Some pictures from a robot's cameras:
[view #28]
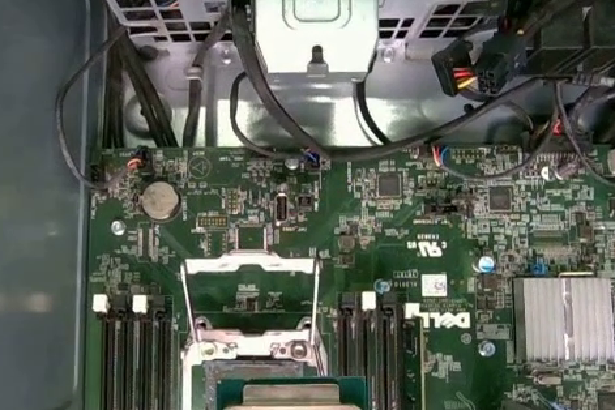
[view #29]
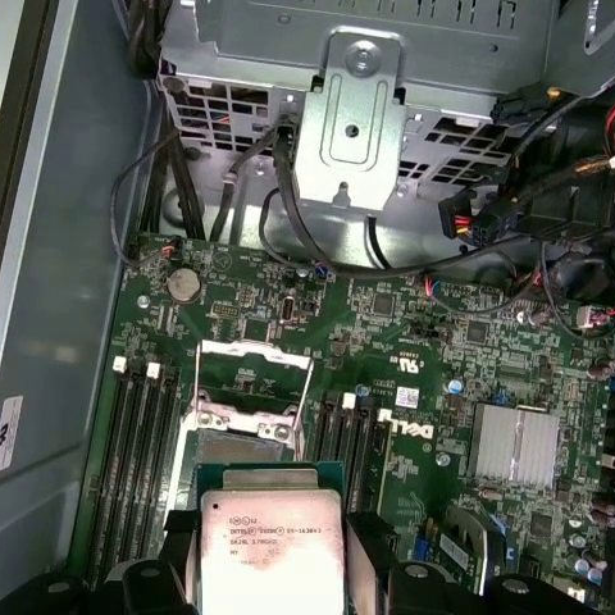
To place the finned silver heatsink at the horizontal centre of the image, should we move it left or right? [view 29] left
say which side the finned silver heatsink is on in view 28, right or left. right
